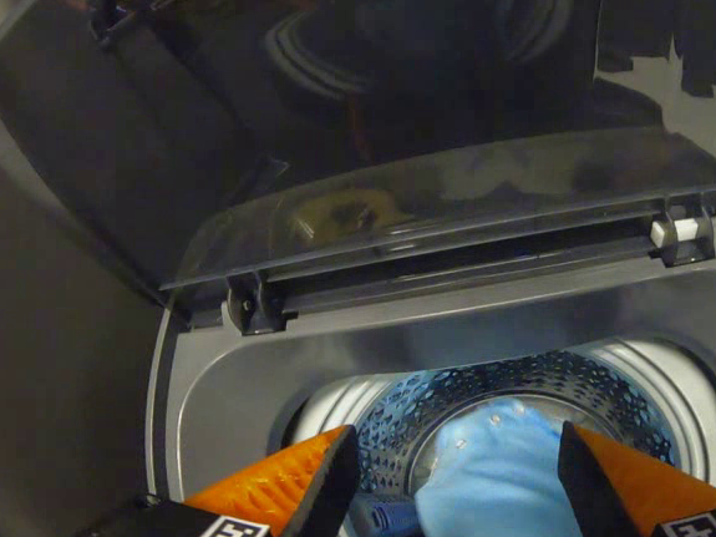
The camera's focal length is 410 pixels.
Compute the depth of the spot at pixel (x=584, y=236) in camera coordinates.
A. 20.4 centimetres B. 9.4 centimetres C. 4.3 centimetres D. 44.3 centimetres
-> A
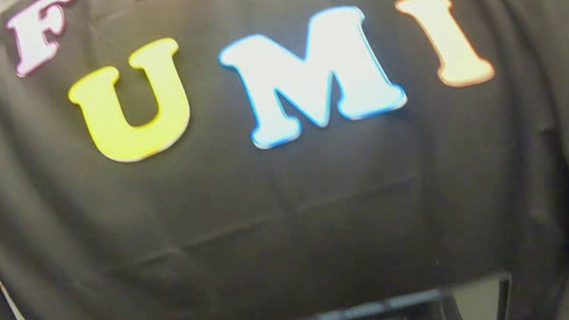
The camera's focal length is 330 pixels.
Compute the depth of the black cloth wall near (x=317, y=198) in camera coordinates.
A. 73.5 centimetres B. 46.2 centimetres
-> A
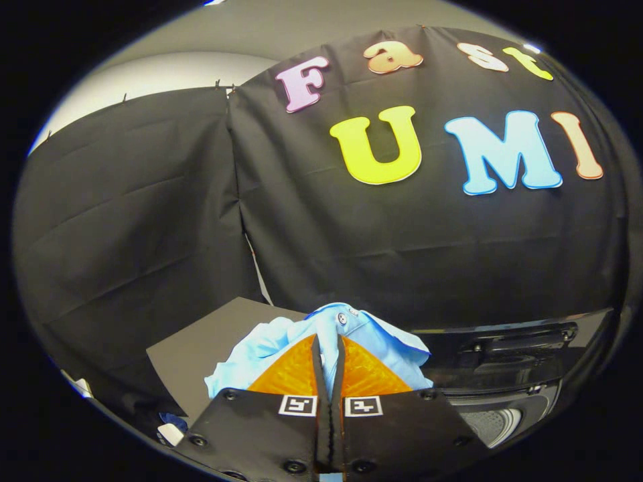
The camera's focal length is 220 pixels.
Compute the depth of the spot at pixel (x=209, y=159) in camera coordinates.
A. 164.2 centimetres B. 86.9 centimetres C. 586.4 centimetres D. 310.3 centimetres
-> B
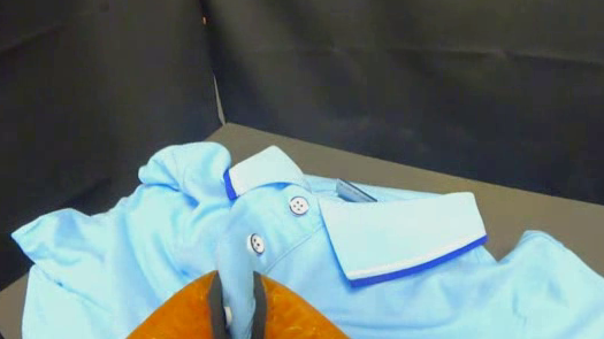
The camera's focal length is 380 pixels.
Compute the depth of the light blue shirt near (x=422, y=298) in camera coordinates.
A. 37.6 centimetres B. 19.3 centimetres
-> B
